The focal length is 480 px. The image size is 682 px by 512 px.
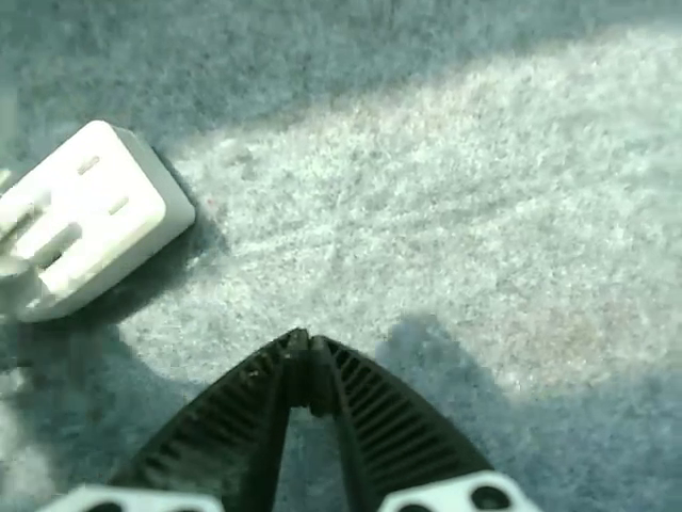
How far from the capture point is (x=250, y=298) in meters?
0.132

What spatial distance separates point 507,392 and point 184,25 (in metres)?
0.134

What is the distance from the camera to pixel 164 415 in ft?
0.437

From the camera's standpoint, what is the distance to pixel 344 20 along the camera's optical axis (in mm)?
131

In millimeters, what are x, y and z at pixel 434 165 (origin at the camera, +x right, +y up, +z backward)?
(22, 25, -130)

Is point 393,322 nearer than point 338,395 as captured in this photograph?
No

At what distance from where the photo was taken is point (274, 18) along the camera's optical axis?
5.22 inches

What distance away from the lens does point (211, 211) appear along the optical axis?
133 mm

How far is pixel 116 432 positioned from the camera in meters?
0.134

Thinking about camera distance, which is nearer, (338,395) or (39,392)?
(338,395)

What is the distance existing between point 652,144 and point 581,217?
0.027 metres

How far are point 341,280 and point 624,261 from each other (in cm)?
7.5

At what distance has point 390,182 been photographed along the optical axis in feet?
0.429

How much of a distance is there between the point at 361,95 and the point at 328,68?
0.038 feet

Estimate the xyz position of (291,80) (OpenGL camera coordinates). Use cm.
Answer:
(-1.7, 4.8, -13.2)

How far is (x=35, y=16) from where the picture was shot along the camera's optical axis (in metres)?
0.137

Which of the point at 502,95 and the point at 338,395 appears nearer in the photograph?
the point at 338,395

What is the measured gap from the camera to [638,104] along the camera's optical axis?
0.127m

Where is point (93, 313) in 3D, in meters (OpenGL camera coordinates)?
(-0.073, -0.016, -0.135)

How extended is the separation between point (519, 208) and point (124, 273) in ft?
0.354

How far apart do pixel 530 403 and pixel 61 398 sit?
12.9 centimetres
